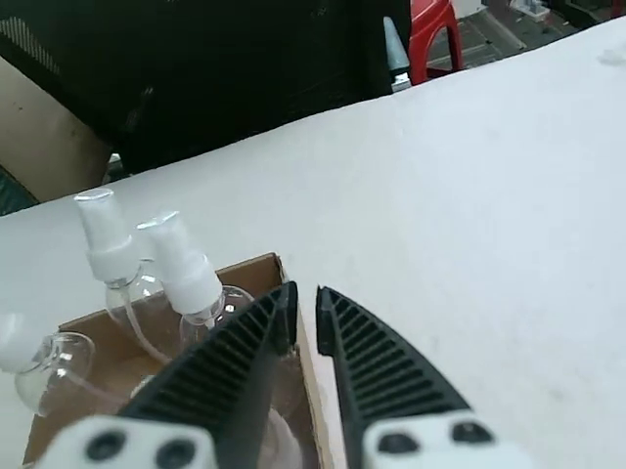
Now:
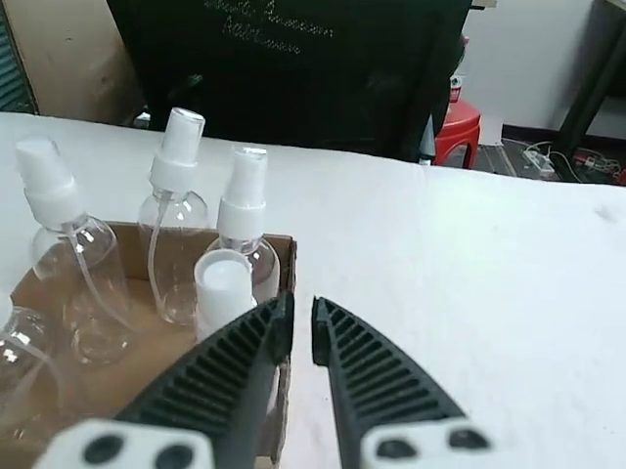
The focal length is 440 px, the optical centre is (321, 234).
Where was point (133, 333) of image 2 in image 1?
hidden
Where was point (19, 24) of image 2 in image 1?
out of view
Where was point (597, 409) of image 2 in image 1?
out of view
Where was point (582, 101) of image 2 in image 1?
out of view
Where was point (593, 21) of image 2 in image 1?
out of view
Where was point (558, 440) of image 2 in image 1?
out of view
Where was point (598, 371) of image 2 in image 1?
out of view
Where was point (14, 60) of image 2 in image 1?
out of view
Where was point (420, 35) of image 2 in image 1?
out of view
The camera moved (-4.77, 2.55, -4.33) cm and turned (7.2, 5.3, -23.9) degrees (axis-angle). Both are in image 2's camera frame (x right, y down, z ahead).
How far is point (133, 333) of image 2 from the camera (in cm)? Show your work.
Same point in image 1: hidden, so can't triangulate
Depth ~ 30.7 cm
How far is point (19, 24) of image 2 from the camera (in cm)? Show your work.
Same point in image 1: out of view, so can't triangulate
Depth ~ 99.5 cm
